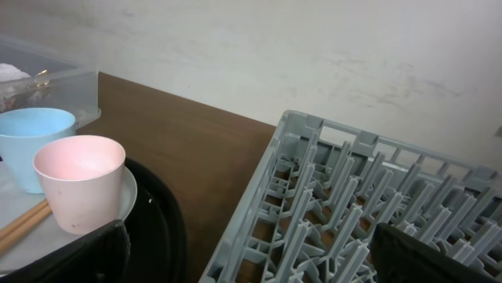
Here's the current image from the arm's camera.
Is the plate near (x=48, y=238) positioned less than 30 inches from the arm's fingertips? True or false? True
